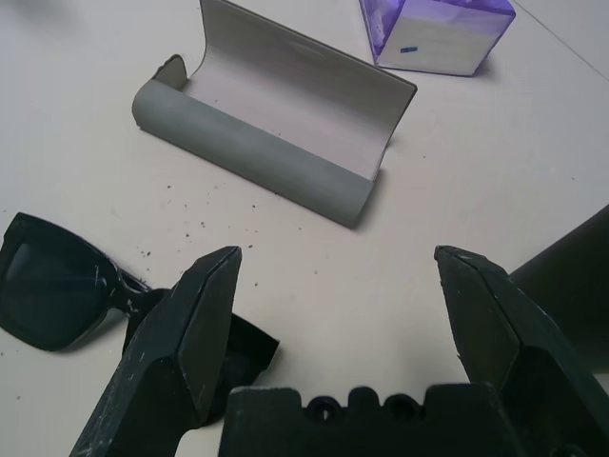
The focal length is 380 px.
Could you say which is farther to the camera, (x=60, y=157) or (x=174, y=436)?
(x=60, y=157)

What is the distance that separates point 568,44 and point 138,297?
0.47 metres

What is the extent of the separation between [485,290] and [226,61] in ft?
0.82

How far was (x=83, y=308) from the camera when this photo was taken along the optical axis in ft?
0.56

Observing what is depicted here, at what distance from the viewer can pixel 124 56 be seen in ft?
0.88

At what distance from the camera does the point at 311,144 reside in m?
0.26

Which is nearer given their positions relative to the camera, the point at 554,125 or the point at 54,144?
the point at 54,144

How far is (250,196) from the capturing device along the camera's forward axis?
23.0 cm

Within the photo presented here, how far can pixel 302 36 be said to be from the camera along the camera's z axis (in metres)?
0.23

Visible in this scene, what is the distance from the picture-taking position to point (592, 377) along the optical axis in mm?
68

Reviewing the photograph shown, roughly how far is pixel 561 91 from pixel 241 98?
0.979 ft

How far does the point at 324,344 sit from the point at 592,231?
129 mm

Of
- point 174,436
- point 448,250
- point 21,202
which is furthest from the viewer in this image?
point 21,202

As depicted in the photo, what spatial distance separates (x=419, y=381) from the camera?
0.637 feet

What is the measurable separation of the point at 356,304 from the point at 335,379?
0.04 meters

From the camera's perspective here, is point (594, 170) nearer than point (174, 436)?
No

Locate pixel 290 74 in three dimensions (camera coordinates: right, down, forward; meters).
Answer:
(-0.007, -0.106, 0.262)

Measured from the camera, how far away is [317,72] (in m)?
0.25

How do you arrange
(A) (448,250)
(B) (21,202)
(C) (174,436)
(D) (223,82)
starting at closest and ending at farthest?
(C) (174,436) < (A) (448,250) < (B) (21,202) < (D) (223,82)

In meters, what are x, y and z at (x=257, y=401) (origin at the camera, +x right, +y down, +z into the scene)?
(-0.007, 0.029, 0.061)

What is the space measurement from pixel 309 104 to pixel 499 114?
166 millimetres

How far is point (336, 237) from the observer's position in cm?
22.7

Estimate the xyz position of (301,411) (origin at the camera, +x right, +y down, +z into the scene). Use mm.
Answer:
(0, 29, 59)
